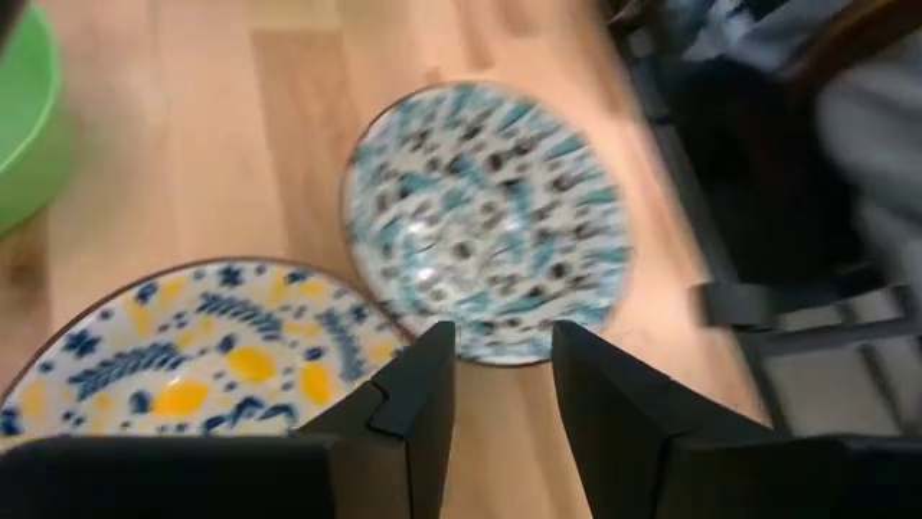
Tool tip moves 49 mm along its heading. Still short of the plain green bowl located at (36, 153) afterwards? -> yes
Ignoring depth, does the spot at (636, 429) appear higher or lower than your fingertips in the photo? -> lower
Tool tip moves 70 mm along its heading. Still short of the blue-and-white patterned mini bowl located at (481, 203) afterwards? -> yes
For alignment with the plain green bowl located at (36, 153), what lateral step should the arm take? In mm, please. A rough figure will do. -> left 156
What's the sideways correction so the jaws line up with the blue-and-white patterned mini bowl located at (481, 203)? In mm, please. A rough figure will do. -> left 2
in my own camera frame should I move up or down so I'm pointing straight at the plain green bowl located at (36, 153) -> up
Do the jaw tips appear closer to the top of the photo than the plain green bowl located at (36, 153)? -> no
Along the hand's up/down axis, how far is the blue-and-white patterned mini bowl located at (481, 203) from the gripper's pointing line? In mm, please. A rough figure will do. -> up 4
